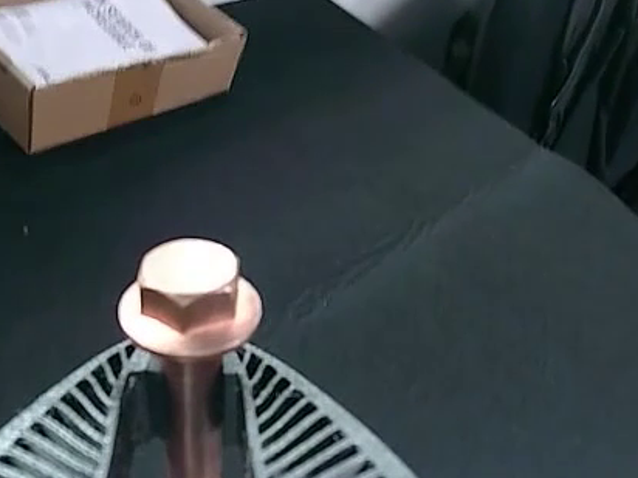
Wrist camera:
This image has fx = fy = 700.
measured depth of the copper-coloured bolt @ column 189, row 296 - 9.6 centimetres.
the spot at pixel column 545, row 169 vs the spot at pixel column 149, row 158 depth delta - 19.5 centimetres.
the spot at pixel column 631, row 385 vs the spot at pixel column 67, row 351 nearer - The spot at pixel column 67, row 351.
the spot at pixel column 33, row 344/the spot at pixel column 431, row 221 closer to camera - The spot at pixel column 33, row 344.
